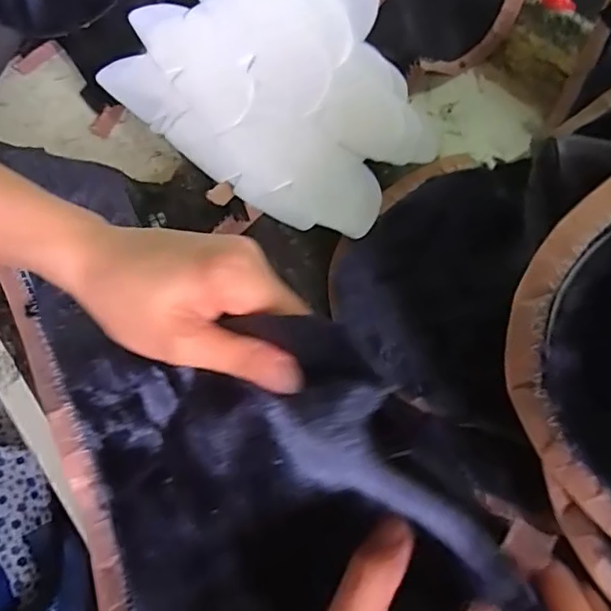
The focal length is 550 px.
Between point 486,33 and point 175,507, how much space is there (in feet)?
1.622

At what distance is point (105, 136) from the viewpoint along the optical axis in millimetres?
465

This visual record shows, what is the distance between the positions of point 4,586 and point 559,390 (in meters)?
0.356

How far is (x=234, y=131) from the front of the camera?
434 millimetres

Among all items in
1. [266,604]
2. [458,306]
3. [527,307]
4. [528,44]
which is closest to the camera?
[527,307]

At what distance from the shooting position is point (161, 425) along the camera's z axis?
31.5 cm

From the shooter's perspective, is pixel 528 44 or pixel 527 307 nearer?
pixel 527 307

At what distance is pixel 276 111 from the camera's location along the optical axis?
0.442 m

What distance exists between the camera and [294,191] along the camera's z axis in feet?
1.360

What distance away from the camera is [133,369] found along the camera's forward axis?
0.322 metres

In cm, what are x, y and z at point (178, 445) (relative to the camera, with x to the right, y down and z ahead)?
(-7.1, 7.5, 31.5)

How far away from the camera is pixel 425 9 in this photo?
0.518 m

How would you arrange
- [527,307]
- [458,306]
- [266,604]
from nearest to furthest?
[527,307] → [266,604] → [458,306]

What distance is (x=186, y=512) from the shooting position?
30.9cm

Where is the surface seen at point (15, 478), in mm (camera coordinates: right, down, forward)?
(-212, 123, 409)

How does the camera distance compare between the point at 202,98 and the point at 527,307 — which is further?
the point at 202,98

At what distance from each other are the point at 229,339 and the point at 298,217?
0.540ft

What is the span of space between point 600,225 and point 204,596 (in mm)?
270

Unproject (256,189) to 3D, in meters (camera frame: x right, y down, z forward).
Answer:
(-0.039, -0.091, 0.418)

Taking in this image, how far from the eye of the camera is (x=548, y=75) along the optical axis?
523 millimetres

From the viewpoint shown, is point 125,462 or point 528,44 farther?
point 528,44

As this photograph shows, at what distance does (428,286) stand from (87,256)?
0.740 ft

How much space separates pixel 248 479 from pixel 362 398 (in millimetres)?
101
